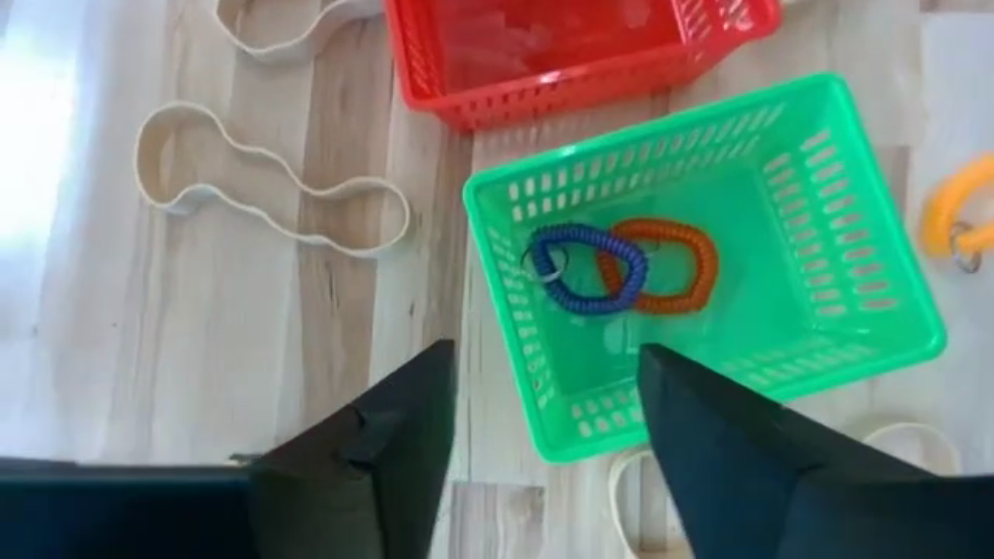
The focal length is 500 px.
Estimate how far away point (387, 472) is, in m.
0.063
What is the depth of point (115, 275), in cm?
26.0
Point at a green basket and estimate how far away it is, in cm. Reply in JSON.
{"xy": [754, 168], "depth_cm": 24.0}
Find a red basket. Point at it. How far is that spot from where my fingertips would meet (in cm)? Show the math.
Where the fingertips would meet: at (547, 371), depth: about 11.0 cm
Red basket: at (505, 61), depth: about 25.7 cm
Ahead = object depth - fingertip depth = 25.7 - 11.0 = 14.7 cm
Right of the fingertips: about -0.8 cm
Down from the fingertips: about -13.3 cm
Total distance = sqrt(ahead^2 + right^2 + down^2) = sqrt(14.7^2 + (-0.8)^2 + (-13.3)^2) = 19.8 cm
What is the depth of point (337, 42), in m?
0.267
